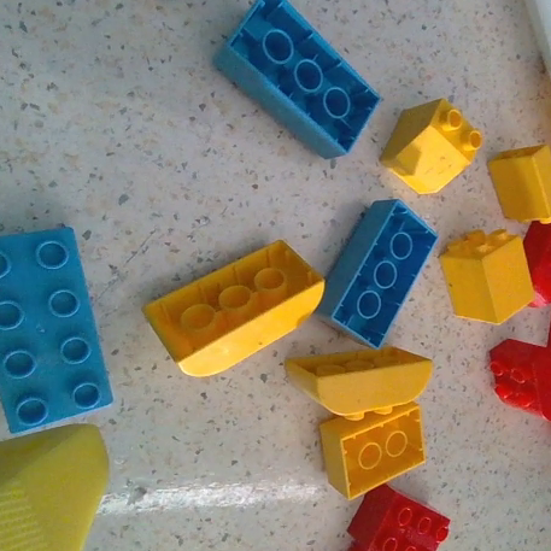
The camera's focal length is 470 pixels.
> Would the studs-up red brick near (x=393, y=526) be on the left or right hand side of a person facing the camera head-on?
Left
> Which horizontal direction in the camera image points from the yellow brick near (x=487, y=275) toward the studs-up red brick near (x=393, y=526): left or right?
Left
